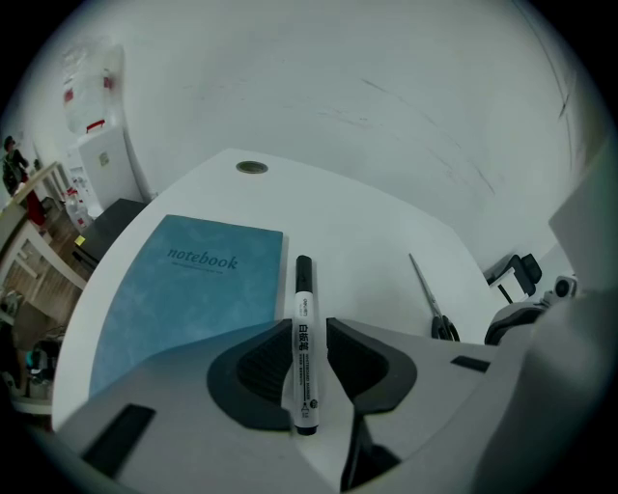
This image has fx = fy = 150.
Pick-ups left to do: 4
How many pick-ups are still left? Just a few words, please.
4 pick-ups
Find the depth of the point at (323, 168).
21.5 in
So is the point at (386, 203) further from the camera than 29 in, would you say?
No
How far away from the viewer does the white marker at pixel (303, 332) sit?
4.4 in
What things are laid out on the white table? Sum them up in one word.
Stationery
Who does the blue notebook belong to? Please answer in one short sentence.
I can't tell who owns it from the photo.
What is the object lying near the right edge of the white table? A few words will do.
A pair of scissors
